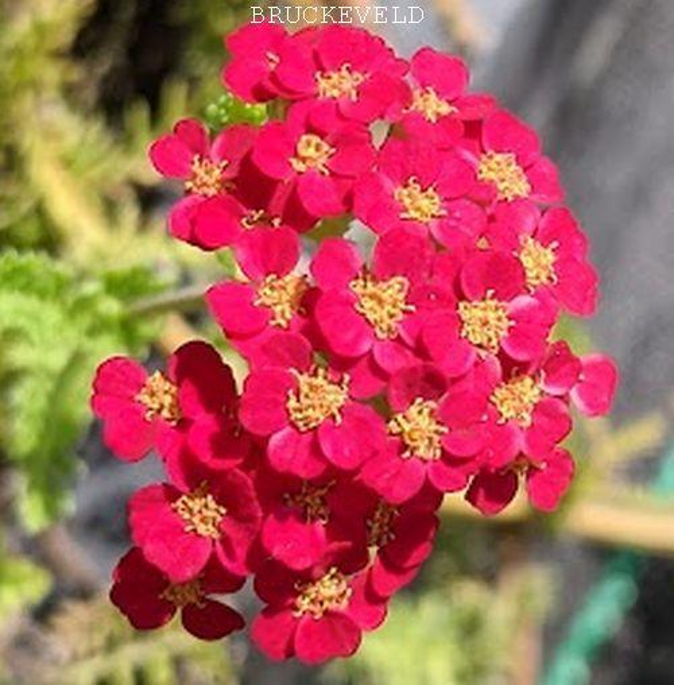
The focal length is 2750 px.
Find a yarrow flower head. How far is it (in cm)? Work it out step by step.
Pixel: (351, 340)
Edges: (259, 647), (442, 54)
Size in the image = √((442 − 259)² + (647 − 54)²) = 621 px
True size ≈ 5.2 cm
Distance from the camera = focal length × true size ÷ size in the image = 2750 × 5.2 ÷ 621 = 23.0 cm
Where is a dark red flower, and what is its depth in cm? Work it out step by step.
Pixel: (171, 407)
Edges: (92, 395), (236, 418)
Size in the image = √((236 − 92)² + (418 − 395)²) = 146 px
True size ≈ 1.2 cm
Distance from the camera = focal length × true size ÷ size in the image = 2750 × 1.2 ÷ 146 = 22.6 cm
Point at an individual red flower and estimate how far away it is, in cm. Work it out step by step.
Pixel: (375, 302)
Edges: (355, 390), (395, 229)
Size in the image = √((395 − 355)² + (390 − 229)²) = 166 px
True size ≈ 1.4 cm
Distance from the camera = focal length × true size ÷ size in the image = 2750 × 1.4 ÷ 166 = 23.2 cm
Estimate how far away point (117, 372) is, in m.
0.24
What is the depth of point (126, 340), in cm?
29.4
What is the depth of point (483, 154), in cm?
24.4
